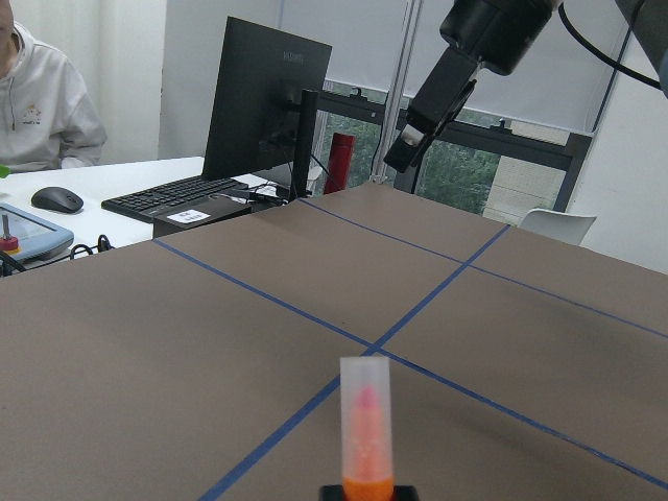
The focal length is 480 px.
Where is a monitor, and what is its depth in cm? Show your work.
Pixel: (269, 65)
Endpoints: (254, 171), (279, 30)
Apparent size = √((279 − 254)² + (171 − 30)²) = 143 px
Real size ≈ 31.1 cm
Distance from the camera = focal length × real size / apparent size = 480 × 31.1 / 143 = 104.4 cm
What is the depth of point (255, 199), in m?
1.26
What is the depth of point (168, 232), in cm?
93.7
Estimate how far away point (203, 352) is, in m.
0.52
